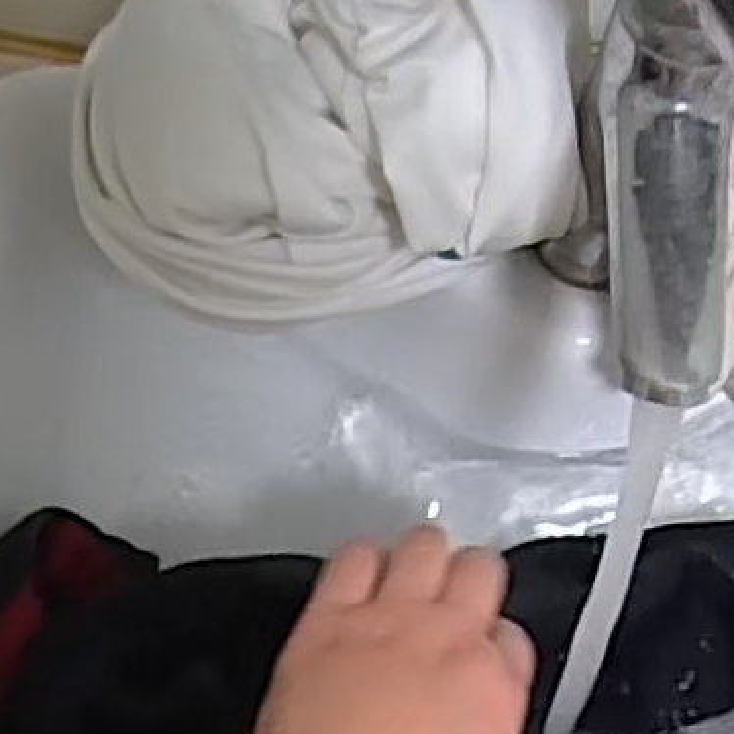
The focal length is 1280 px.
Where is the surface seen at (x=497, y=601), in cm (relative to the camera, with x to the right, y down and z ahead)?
(4.2, 7.6, 41.2)

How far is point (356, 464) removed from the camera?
532mm

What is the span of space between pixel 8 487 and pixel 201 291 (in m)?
0.122

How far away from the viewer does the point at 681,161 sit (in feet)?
1.155

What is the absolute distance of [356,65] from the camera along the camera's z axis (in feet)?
1.276

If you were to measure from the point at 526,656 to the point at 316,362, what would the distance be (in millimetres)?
170

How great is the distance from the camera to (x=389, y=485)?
0.530 m

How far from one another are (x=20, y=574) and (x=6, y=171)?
15.6 cm

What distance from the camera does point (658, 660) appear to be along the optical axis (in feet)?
1.583

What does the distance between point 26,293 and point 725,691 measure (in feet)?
1.016

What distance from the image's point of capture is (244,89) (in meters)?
0.393

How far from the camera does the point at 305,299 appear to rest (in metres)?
0.430

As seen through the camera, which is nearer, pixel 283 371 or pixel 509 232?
pixel 509 232

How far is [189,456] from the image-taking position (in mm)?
534

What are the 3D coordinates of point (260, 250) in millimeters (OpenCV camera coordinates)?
(-35, -38, 420)

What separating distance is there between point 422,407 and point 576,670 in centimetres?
14.3

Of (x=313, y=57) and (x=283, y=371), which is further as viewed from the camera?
(x=283, y=371)

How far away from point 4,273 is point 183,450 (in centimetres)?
10.5

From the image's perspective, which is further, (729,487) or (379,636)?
(729,487)

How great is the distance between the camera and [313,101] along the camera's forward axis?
0.402m

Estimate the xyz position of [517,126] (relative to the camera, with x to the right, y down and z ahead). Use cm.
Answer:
(4.5, -7.2, 38.3)
